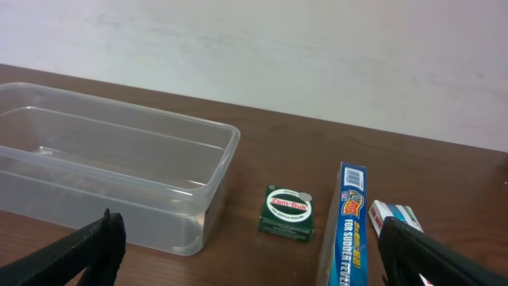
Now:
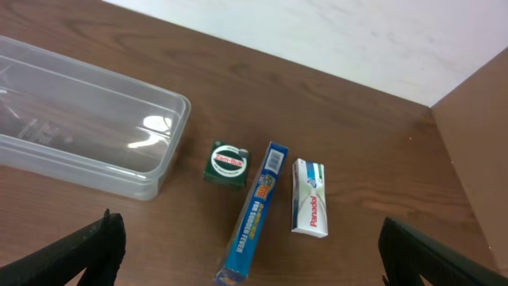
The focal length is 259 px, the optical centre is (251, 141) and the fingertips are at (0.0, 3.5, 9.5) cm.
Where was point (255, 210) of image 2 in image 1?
[349, 229]
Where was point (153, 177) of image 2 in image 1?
[200, 196]
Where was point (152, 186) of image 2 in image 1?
[197, 229]
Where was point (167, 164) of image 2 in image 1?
[218, 183]
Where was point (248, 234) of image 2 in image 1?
[350, 261]
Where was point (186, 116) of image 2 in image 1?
[235, 142]
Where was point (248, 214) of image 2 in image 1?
[342, 236]
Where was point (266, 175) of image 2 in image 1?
[349, 190]
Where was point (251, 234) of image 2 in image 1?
[355, 261]
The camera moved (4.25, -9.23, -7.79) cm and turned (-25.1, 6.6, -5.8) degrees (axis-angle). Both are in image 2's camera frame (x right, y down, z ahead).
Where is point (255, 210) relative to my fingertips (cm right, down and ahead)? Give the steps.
Same point in image 1: (349, 229)
Lens distortion: small
With the camera's turn undone = (349, 229) rotated by (25.1, -6.6, 5.8) degrees = (309, 119)
Disparity in y = 119 − 210 = -91 px
Pixels from centre = 119 − 141 = -22 px
Depth = (focal length × move down − pixels from centre × move ahead) ÷ disparity = (259 × (-9.23) − (-22) × (-7.79)) ÷ (-91) = (-2390.57 − 171.38) ÷ (-91) = -2561.95 ÷ (-91) = 28.2 cm
Right of the camera = (x − centre x) × depth ÷ focal length = (255 − 251) × 28.2 ÷ 259 = 0.4 cm
Down from the camera = (y − centre y) × depth ÷ focal length = (210 − 141) × 28.2 ÷ 259 = 7.5 cm
From the fingertips = (right, down, depth) − fingertips = (0.4, 7.5, 28.2) − (0.0, 3.5, 9.5) = (0.4, 4.0, 18.7) cm
Would the fingertips close on that exact spot? no
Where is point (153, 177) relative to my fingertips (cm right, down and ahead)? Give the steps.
Same point in image 1: (200, 196)
Lens distortion: small
With the camera's turn undone = (200, 196) rotated by (25.1, -6.6, 5.8) degrees = (168, 73)
Disparity in y = 73 − 177 = -104 px
Pixels from centre = 73 − 141 = -68 px
Depth = (focal length × move down − pixels from centre × move ahead) ÷ disparity = (259 × (-9.23) − (-68) × (-7.79)) ÷ (-104) = (-2390.57 − 529.72) ÷ (-104) = -2920.29 ÷ (-104) = 28.1 cm
Right of the camera = (x − centre x) × depth ÷ focal length = (153 − 251) × 28.1 ÷ 259 = -10.6 cm
Down from the camera = (y − centre y) × depth ÷ focal length = (177 − 141) × 28.1 ÷ 259 = 3.9 cm
From the fingertips = (right, down, depth) − fingertips = (-10.6, 3.9, 28.1) − (0.0, 3.5, 9.5) = (-10.6, 0.4, 18.6) cm
Would the fingertips close on that exact spot? no
